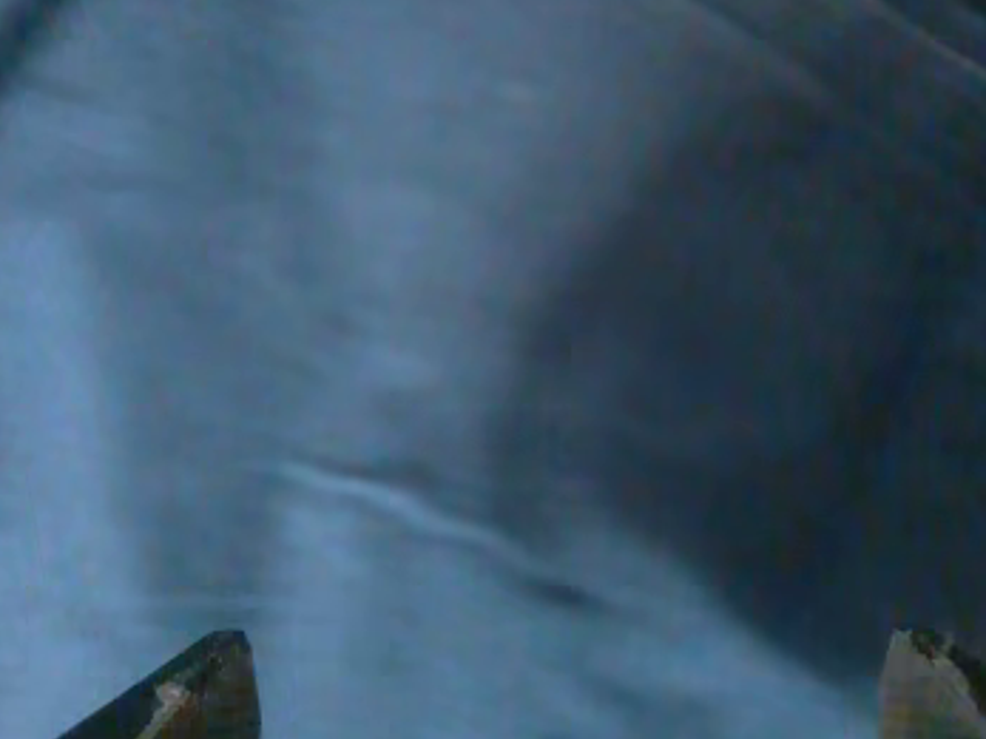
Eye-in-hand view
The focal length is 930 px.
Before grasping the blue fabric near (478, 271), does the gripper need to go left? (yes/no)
yes
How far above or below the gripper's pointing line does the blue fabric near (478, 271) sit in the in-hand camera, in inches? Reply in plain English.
You need 0.6 in up.
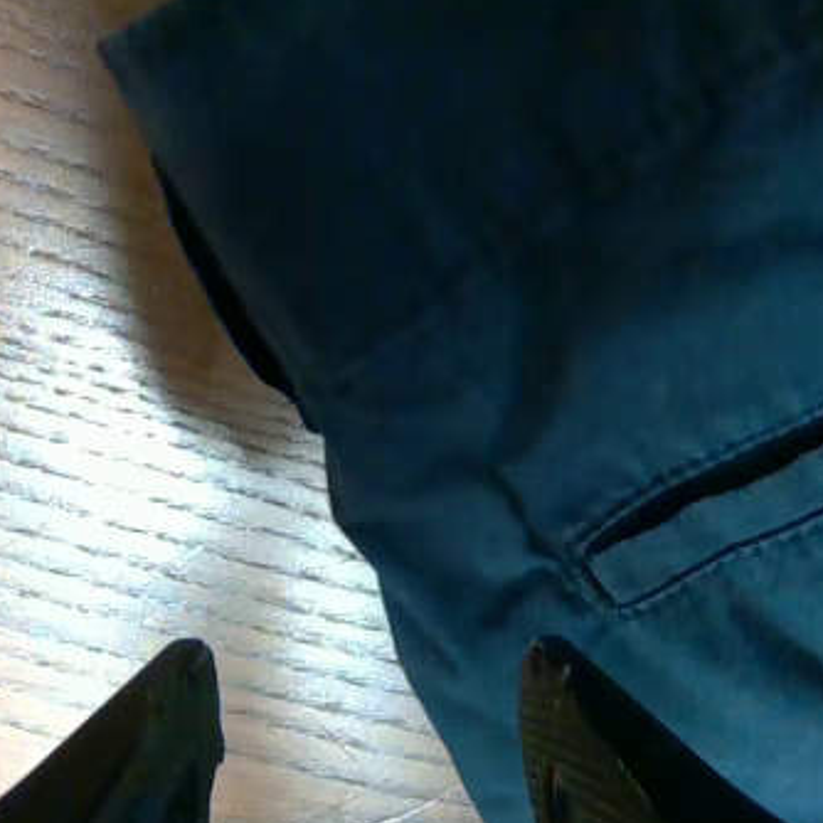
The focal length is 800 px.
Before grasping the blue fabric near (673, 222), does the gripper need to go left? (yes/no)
no
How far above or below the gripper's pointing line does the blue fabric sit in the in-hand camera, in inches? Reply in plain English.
You need 1.9 in up.
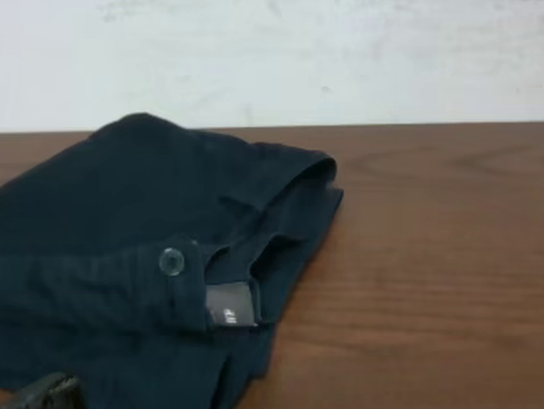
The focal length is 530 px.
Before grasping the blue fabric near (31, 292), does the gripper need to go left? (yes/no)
yes
